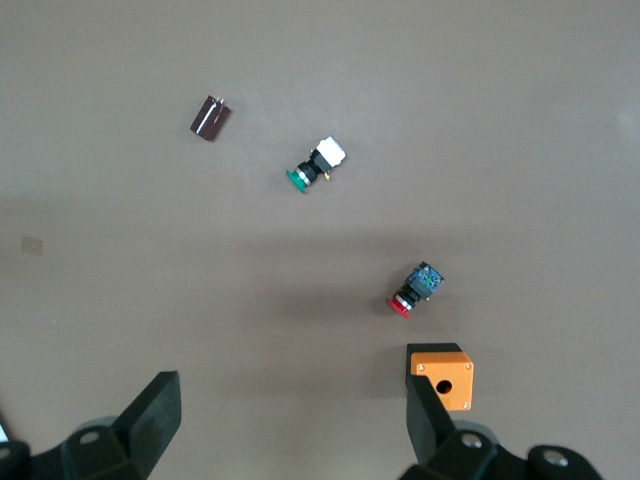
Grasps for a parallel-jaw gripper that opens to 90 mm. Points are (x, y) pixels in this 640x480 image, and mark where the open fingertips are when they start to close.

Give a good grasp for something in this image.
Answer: [[303, 150], [332, 184]]

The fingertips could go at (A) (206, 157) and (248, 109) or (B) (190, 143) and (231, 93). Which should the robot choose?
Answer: B

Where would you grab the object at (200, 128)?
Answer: [[195, 109], [228, 130]]

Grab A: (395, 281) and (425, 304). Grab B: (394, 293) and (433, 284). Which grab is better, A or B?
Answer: A

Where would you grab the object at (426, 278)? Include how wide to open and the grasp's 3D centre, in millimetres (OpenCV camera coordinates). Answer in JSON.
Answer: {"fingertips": [[397, 268], [428, 307]], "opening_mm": 74, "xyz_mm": [130, 67, 554]}

